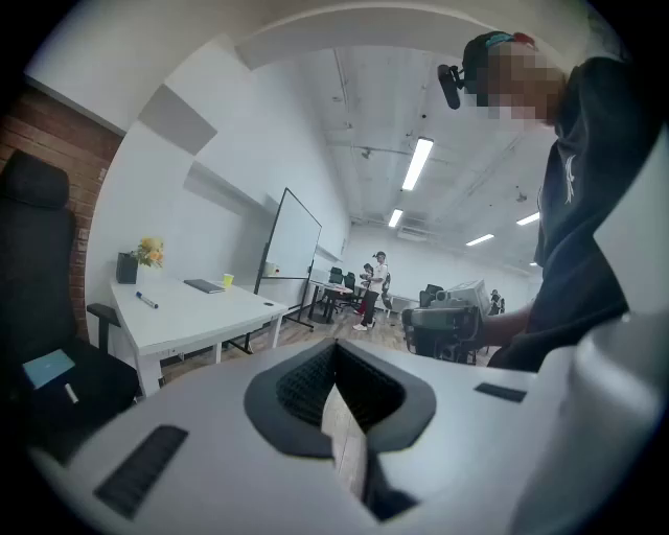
deeper of pixel (328, 258) and pixel (220, 235): pixel (328, 258)
measured depth of the yellow cup @ (228, 280) (metres): 0.99
